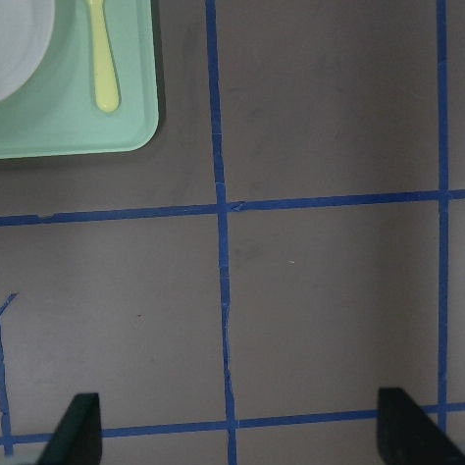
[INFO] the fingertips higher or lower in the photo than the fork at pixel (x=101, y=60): lower
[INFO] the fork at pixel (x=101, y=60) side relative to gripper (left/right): left
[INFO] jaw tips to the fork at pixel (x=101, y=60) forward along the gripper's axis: 312 mm
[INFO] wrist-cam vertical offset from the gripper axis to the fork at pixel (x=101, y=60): up 201 mm
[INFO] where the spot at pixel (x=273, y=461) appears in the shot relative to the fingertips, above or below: below
